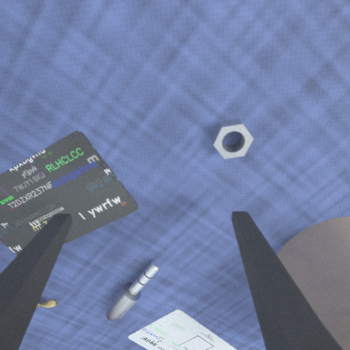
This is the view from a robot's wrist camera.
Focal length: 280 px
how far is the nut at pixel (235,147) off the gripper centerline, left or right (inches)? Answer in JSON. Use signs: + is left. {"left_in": -1.6}
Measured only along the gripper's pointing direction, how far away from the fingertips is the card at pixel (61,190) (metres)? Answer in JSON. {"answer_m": 0.023}
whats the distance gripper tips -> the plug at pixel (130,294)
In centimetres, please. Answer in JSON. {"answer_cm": 7.8}
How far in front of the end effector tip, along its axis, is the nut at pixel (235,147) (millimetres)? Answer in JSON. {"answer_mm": 18}
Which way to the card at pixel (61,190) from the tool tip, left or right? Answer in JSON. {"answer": "left"}
